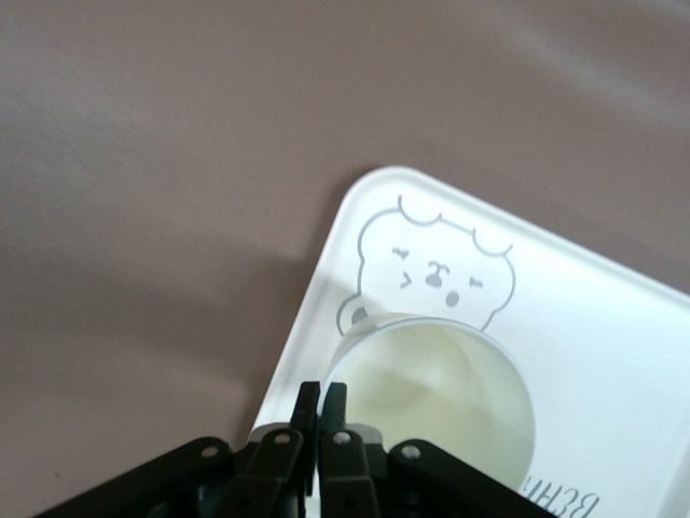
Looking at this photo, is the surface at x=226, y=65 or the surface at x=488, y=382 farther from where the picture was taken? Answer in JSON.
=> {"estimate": "surface at x=226, y=65"}
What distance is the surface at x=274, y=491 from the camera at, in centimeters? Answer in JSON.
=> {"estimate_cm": 8.8}
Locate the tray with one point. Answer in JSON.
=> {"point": [604, 324]}
